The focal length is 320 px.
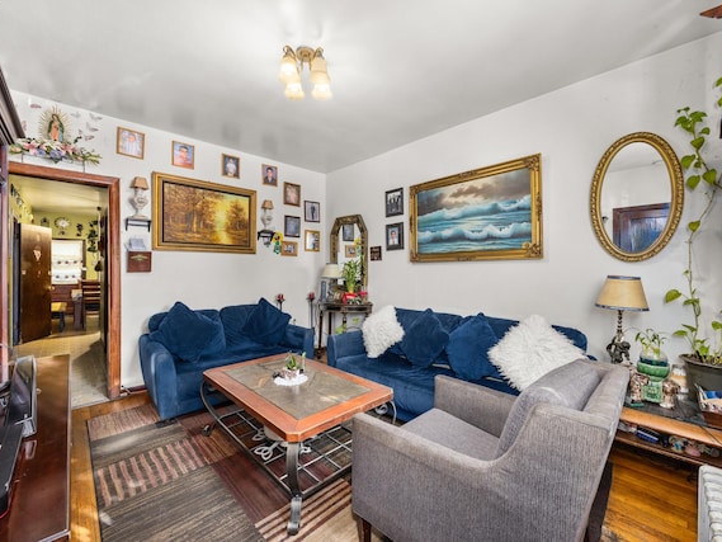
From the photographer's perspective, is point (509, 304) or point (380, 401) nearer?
point (380, 401)

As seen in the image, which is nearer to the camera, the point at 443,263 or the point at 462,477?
the point at 462,477

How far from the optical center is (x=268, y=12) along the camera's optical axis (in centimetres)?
181

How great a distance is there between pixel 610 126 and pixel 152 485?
3.84 m

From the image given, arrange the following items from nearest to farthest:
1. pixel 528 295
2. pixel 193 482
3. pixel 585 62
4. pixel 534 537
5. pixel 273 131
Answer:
1. pixel 534 537
2. pixel 193 482
3. pixel 585 62
4. pixel 528 295
5. pixel 273 131

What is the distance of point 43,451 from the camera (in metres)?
1.13

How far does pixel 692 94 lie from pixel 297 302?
13.9 ft

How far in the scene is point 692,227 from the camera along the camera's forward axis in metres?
1.97

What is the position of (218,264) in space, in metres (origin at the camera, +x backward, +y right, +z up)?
(-3.81, -1.68, 0.08)

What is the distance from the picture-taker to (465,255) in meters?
3.16

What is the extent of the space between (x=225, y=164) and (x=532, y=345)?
12.2ft

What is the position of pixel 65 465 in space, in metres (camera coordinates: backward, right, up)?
(-1.07, -0.97, -0.64)

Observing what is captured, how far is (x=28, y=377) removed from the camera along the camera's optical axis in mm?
1688

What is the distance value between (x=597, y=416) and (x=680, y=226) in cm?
197

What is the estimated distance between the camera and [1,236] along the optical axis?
165 centimetres

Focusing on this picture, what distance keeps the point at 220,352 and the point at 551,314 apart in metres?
3.06

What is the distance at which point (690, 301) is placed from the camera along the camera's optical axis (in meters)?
1.97

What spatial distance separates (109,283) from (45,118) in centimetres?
150

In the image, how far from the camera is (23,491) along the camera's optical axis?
0.92m

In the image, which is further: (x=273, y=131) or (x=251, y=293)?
(x=251, y=293)

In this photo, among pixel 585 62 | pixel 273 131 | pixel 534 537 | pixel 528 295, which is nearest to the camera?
pixel 534 537

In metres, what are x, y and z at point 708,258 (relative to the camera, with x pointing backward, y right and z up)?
(-1.96, 2.18, 0.08)

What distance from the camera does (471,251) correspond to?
312 cm
